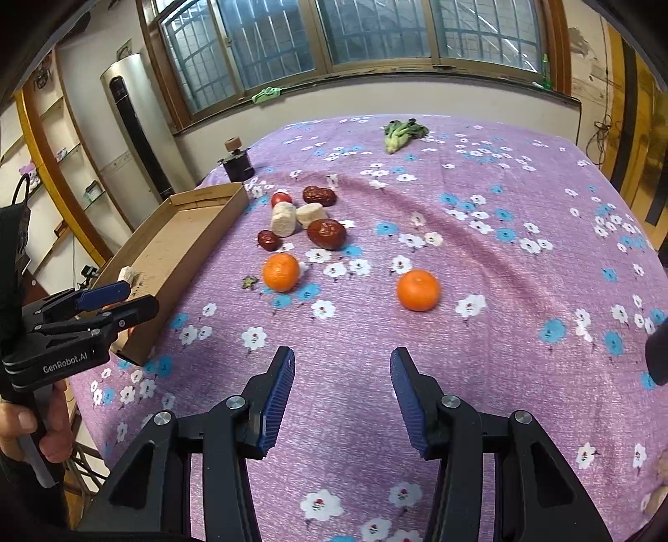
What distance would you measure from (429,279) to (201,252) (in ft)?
0.886

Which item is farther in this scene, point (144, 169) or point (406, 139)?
point (144, 169)

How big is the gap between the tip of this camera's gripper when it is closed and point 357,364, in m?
0.055

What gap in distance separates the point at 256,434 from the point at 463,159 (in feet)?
1.494

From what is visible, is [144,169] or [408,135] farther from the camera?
[144,169]

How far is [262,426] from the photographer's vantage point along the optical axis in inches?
2.75

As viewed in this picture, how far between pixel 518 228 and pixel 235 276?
0.324 m

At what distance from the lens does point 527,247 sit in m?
0.215

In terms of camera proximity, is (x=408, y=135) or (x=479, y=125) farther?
(x=479, y=125)

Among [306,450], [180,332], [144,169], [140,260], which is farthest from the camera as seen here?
[144,169]

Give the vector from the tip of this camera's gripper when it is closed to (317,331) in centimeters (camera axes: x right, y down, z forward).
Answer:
(-1.9, -0.1, 7.5)

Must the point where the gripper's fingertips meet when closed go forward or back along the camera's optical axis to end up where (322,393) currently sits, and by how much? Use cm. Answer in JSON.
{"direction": "forward", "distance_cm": 4.0}

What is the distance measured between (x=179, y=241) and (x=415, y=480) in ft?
1.401

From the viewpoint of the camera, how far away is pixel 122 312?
12.7 cm

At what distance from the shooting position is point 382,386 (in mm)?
165

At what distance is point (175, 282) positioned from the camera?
0.833ft

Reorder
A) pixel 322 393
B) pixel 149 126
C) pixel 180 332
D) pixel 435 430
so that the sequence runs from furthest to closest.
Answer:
pixel 149 126 > pixel 180 332 > pixel 322 393 > pixel 435 430

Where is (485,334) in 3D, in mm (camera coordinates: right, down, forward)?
(108, 35, 169)

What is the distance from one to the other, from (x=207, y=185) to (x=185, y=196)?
0.081 metres

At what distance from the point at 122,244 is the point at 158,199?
20.24 inches

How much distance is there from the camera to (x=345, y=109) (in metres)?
1.156

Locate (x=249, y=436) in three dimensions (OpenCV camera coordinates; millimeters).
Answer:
(-28, 46, 66)

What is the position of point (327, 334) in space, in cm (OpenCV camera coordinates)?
(-1.0, 3.7, 20.0)

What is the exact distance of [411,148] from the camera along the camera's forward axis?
0.416 metres

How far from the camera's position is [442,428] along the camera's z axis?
6.9 cm

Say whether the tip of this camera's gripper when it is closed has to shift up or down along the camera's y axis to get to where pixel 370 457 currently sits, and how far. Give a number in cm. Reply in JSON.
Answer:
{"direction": "down", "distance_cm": 6.9}

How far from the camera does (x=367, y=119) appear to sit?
59.5 cm
